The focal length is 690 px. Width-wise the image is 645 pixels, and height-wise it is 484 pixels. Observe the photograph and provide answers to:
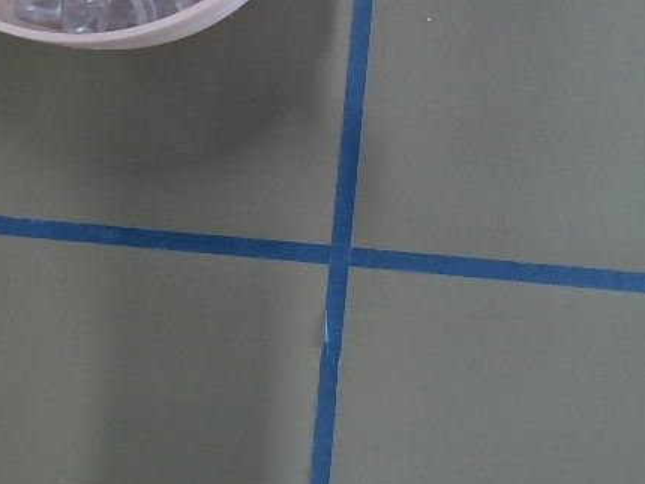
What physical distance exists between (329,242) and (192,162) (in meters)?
0.082

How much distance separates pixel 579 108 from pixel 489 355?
0.434 feet

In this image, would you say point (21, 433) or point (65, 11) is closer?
point (65, 11)

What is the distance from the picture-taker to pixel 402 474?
35.5cm

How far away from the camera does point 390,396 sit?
35.5 cm

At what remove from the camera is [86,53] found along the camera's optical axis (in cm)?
35.9

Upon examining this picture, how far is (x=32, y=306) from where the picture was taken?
36.0 cm

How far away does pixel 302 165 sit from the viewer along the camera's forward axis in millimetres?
355

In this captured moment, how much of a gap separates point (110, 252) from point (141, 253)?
17 mm

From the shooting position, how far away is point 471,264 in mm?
353

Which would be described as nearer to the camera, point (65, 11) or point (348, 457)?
point (65, 11)

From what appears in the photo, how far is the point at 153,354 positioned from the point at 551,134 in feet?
0.759

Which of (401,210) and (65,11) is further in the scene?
(401,210)

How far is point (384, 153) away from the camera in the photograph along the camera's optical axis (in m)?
0.354

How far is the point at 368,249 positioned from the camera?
0.355m

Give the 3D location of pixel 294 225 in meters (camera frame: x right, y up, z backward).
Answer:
(-0.014, 0.009, -0.356)

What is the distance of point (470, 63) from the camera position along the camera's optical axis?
352mm

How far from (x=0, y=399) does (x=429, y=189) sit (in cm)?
24.7

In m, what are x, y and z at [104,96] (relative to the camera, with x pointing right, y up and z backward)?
(-0.115, 0.077, -0.358)

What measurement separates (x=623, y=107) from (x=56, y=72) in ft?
0.962

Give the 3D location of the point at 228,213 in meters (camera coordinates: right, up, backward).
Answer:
(-0.048, 0.015, -0.357)
